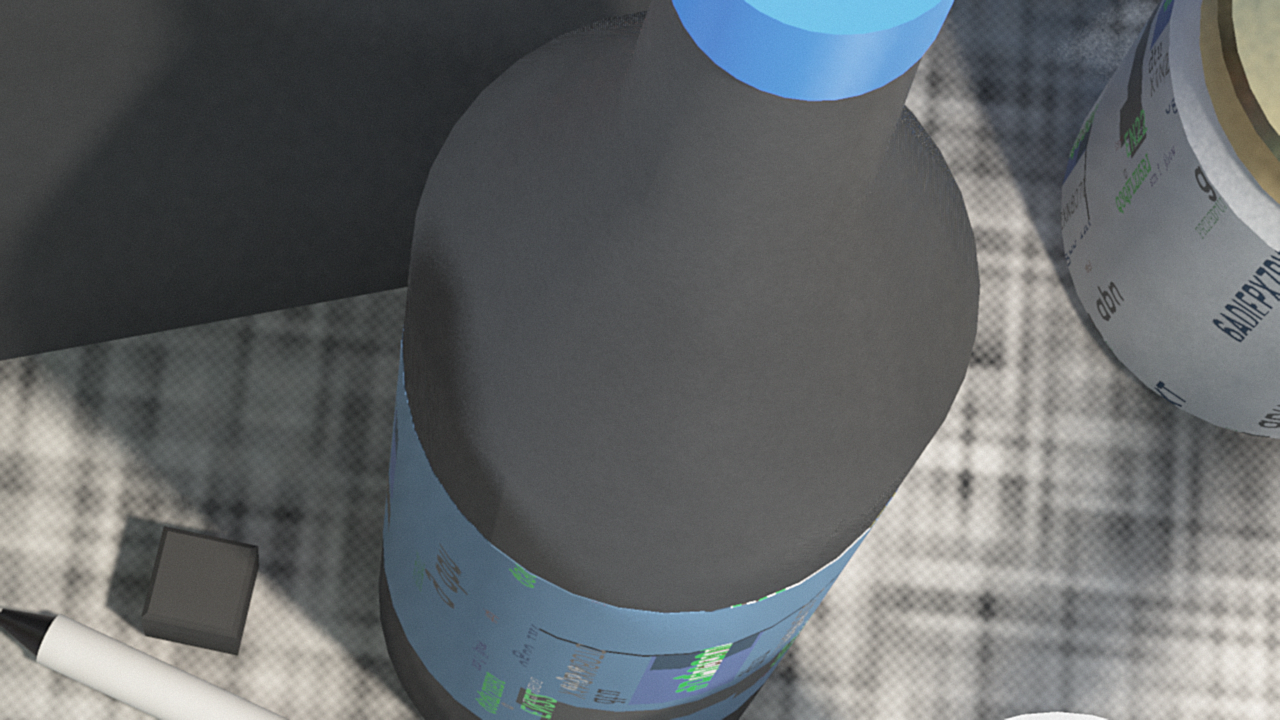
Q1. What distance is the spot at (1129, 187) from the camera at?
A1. Somewhere near 0.576 m.

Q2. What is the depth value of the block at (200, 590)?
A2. That's 0.573 m.

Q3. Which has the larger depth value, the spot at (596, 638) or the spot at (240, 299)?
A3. The spot at (240, 299) is further.

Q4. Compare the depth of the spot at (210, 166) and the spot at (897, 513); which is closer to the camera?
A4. The spot at (210, 166) is in front.

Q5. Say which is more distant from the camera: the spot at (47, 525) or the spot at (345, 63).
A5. My answer is the spot at (47, 525).

